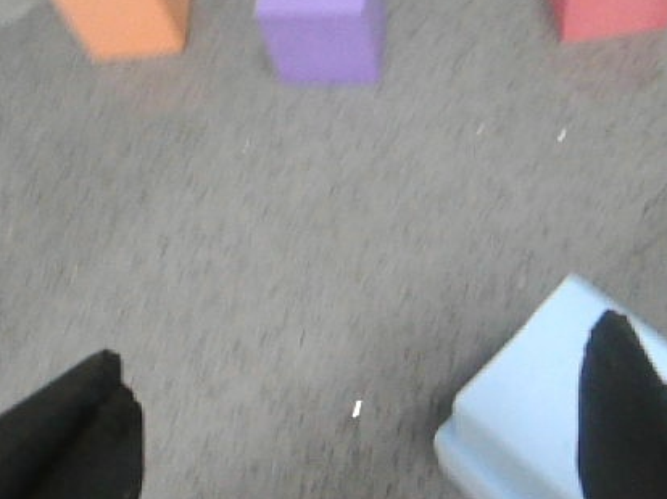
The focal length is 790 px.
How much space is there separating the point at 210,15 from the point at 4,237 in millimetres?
186

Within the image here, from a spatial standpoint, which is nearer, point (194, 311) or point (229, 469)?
point (229, 469)

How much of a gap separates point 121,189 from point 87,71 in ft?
0.316

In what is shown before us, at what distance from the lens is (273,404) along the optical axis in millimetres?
380

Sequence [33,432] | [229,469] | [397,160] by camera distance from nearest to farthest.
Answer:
[33,432] < [229,469] < [397,160]

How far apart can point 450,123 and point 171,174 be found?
16.1cm

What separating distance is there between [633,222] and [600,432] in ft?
1.026

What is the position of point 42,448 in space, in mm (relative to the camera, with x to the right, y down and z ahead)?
(-31, 21, 86)

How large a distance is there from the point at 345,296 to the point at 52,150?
205mm

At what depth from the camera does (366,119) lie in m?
0.451

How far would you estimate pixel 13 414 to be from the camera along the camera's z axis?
0.088 meters

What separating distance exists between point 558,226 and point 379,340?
0.359 feet

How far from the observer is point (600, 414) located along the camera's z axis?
106mm

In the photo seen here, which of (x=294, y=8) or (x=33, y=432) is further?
(x=294, y=8)

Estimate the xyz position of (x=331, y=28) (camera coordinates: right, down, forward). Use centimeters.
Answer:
(-0.1, -11.9, 42.4)

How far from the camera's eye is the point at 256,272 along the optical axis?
0.415 m

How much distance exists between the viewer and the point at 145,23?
0.475 m

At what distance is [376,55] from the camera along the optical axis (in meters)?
0.446

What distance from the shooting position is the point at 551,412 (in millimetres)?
241

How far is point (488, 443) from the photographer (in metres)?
0.252

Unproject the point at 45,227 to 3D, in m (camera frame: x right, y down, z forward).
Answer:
(-0.159, -0.012, 0.450)

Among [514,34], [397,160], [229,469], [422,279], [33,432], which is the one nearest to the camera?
[33,432]

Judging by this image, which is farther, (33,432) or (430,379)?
(430,379)
